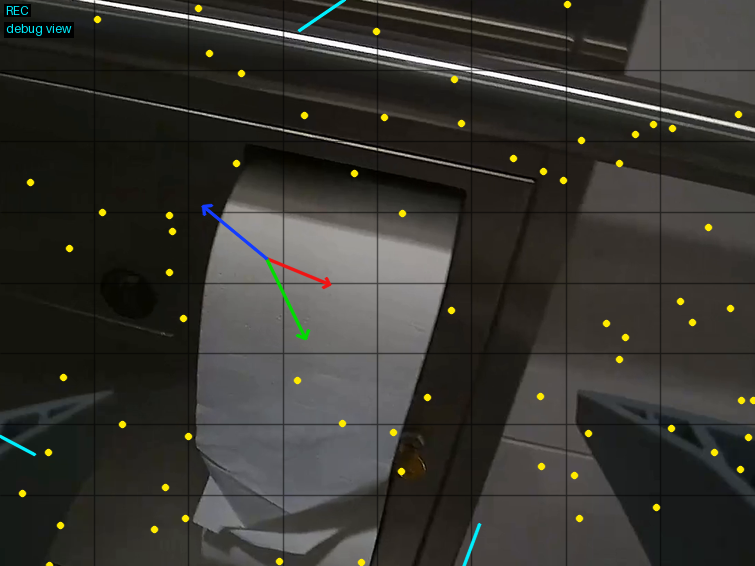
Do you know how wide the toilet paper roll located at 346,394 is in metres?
0.117 meters.
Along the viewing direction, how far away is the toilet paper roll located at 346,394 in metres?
0.354 meters.
